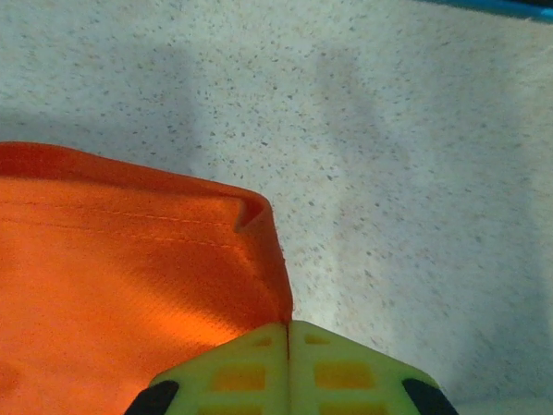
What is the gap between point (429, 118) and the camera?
12.29 inches

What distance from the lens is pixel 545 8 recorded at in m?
0.36

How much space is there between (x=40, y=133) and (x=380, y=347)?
0.29 metres

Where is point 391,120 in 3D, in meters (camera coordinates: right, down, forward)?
(0.098, -0.074, 0.306)

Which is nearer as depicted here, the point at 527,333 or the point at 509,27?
the point at 527,333

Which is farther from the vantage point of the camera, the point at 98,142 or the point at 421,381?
the point at 98,142

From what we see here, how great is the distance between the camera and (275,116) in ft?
0.95

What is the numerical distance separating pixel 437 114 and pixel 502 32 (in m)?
0.12

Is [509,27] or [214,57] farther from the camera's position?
[509,27]

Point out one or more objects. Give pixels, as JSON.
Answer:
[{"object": "orange t-shirt", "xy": [107, 260]}]

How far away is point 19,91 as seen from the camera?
10.31 inches

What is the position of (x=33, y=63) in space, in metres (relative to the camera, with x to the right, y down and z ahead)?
(-0.179, -0.106, 0.268)

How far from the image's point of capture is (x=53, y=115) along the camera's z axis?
0.860ft

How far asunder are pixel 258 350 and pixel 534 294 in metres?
0.31

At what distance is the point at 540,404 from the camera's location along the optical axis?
27.4cm

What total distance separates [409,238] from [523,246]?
0.349 feet

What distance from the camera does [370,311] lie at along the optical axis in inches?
10.62

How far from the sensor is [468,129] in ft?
1.04
